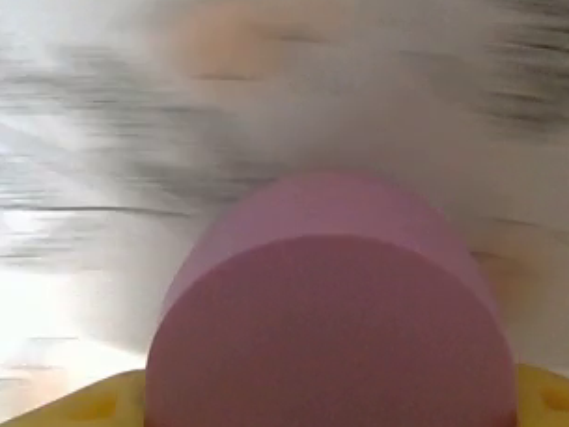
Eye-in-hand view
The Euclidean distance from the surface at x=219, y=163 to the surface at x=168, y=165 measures 7 millimetres.
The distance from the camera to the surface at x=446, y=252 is 78 millimetres.
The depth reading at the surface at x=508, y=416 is 78 millimetres.
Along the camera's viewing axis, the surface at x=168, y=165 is 97 millimetres out.
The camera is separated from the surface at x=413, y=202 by 90 millimetres.
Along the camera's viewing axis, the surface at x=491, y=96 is 90 millimetres out.
